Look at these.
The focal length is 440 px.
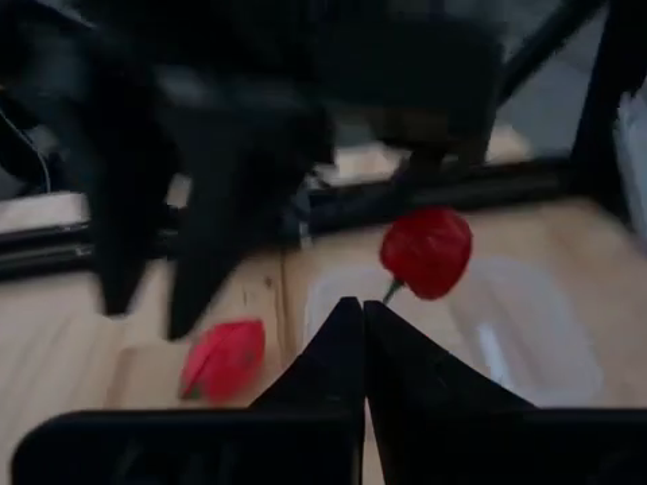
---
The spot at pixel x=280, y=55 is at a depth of 11.3 centimeters.
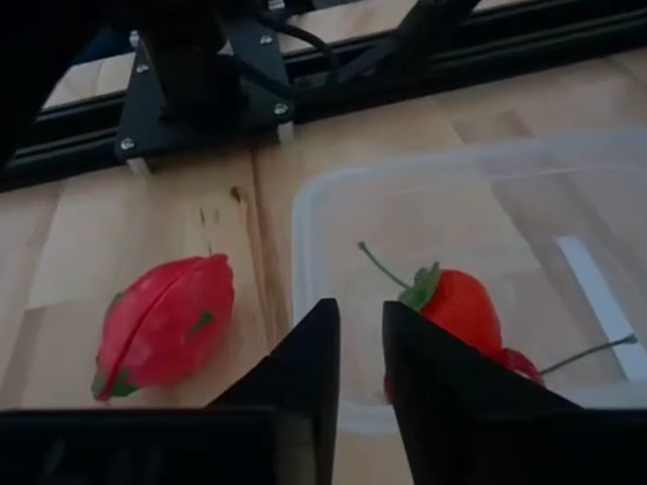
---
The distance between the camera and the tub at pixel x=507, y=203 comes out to 23.8 centimeters.
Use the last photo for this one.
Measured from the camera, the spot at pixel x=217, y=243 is 25.0 centimeters away.
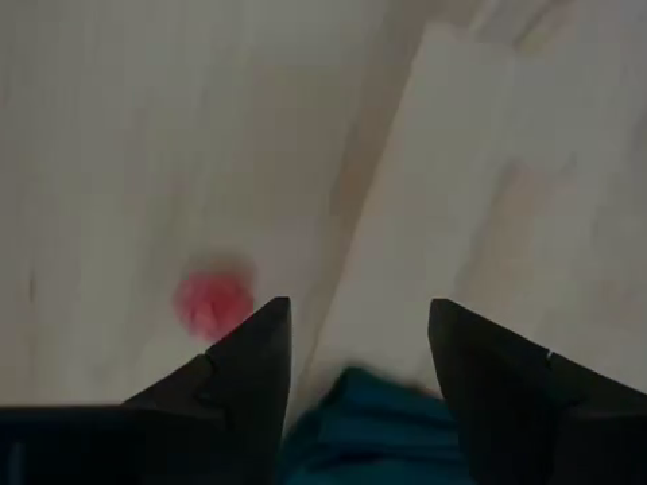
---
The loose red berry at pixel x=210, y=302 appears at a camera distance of 16.6 centimeters.
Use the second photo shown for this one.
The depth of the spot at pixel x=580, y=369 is 17.7 centimeters.
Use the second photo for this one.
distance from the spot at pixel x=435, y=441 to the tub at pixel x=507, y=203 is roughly 19.4 centimeters
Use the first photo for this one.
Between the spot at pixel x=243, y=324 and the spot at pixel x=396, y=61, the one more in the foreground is the spot at pixel x=396, y=61.
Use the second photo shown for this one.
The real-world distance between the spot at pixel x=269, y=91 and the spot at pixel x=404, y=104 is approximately 9.7 centimeters.
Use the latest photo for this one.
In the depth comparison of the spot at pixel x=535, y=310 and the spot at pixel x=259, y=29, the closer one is the spot at pixel x=259, y=29.
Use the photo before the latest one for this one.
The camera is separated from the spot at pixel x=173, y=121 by 30.4 centimeters.
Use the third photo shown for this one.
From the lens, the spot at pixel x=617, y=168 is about 17.6 centimeters away.
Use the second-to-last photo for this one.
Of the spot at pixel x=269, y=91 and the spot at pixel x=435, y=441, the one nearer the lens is the spot at pixel x=435, y=441.
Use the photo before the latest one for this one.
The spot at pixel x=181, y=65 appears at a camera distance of 28.9 centimeters.
